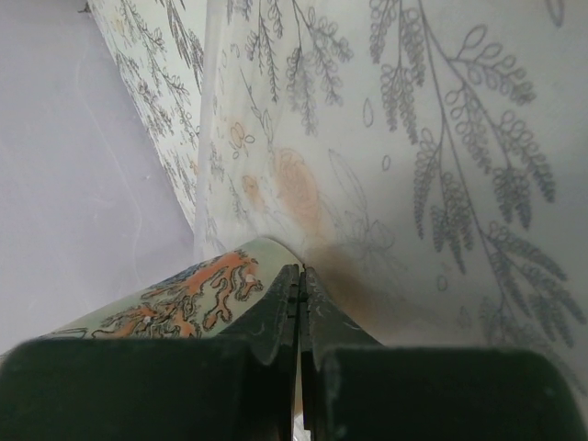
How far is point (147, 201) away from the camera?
0.986ft

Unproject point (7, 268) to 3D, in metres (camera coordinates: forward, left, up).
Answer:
(0.258, 0.185, -0.031)

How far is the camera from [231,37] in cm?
13.8

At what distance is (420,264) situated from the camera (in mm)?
107

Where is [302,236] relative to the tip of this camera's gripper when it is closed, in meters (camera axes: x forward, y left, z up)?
(0.008, -0.001, 0.014)

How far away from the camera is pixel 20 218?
0.261 metres

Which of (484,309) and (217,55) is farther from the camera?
(217,55)

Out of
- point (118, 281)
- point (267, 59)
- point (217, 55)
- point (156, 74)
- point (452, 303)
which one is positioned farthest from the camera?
point (118, 281)

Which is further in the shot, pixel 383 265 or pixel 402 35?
pixel 383 265

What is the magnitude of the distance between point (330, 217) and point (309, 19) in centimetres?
6.1

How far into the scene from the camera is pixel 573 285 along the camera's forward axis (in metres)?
0.073

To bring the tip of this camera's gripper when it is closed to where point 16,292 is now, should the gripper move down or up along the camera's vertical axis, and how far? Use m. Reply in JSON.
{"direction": "down", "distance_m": 0.027}

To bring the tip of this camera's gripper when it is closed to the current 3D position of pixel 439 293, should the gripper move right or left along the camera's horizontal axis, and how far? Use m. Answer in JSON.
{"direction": "right", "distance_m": 0.037}

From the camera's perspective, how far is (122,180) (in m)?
0.292

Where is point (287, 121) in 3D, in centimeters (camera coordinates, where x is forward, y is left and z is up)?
(13.1, 0.2, 3.3)

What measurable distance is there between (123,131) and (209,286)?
194mm

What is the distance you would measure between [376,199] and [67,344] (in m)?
0.089

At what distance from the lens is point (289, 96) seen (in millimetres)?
124

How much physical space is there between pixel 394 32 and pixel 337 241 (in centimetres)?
7.2

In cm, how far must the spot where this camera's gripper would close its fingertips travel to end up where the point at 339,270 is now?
1.5

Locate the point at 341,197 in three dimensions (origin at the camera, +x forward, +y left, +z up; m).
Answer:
(0.124, -0.015, 0.007)

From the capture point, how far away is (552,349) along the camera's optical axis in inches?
3.26

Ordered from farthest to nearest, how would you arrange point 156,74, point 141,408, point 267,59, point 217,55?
point 156,74
point 217,55
point 267,59
point 141,408

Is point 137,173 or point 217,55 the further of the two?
point 137,173

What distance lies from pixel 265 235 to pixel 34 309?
18.4 cm

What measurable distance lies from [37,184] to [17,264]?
0.054 meters

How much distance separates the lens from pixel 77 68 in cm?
27.9
